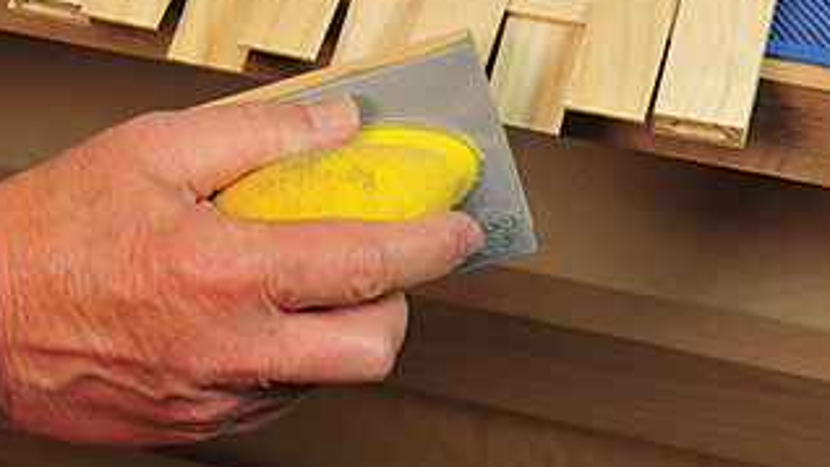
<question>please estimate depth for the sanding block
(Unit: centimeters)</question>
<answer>59.8 centimetres.</answer>
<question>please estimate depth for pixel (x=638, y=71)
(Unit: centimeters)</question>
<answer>61.5 centimetres.</answer>
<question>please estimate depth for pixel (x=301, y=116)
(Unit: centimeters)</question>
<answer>58.4 centimetres.</answer>
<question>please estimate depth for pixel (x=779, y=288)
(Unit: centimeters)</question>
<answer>79.0 centimetres.</answer>
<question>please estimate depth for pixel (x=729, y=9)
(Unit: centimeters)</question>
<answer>61.9 centimetres.</answer>
